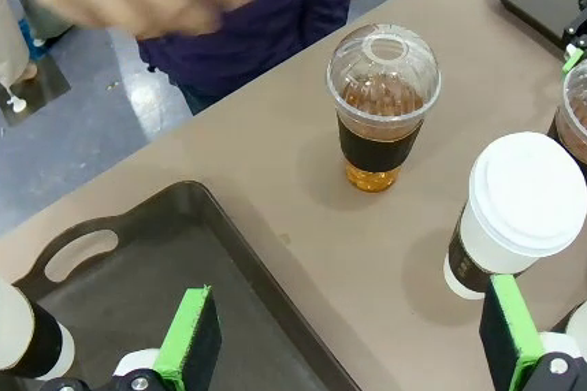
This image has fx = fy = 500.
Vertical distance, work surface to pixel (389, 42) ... 175 millimeters
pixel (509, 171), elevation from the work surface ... 169 millimeters
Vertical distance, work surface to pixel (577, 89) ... 159 millimeters
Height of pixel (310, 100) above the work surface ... 0 millimeters
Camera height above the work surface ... 440 millimeters
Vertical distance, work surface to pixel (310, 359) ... 0 millimeters
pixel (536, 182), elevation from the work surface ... 168 millimeters
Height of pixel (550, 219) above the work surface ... 166 millimeters
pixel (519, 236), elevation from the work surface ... 161 millimeters
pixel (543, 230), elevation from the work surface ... 165 millimeters
